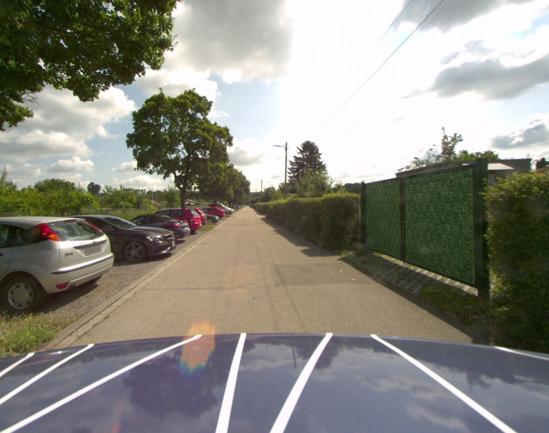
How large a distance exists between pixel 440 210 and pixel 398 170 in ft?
45.4

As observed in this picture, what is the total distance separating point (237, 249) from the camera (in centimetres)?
960

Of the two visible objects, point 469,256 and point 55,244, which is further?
point 469,256

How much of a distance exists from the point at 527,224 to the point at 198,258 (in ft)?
23.9

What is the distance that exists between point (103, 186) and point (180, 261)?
2670 centimetres

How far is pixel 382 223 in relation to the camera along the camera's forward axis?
7.29 m

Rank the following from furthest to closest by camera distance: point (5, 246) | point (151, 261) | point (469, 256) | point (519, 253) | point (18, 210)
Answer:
point (18, 210)
point (151, 261)
point (469, 256)
point (5, 246)
point (519, 253)

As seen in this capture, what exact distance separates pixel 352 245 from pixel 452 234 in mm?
3996

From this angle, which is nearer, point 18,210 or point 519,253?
point 519,253

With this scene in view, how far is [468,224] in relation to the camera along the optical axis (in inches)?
181

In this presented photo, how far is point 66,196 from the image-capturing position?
19.0 metres

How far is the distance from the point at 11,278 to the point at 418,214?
7342 millimetres

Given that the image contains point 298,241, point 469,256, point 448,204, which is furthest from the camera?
point 298,241

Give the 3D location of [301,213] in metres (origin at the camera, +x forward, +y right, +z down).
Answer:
(12.78, 1.21, -0.16)

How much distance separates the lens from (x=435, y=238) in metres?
5.33

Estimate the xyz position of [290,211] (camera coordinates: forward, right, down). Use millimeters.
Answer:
(15631, 868, -338)

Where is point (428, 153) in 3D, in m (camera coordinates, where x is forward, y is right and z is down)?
(16.50, 9.09, -3.87)

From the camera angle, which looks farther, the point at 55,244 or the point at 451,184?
the point at 451,184

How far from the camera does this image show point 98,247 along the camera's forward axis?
4.55m

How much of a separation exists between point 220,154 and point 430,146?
12823 mm

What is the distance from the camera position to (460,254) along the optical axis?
4746 mm

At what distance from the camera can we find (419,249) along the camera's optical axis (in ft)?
19.0

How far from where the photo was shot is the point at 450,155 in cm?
1584
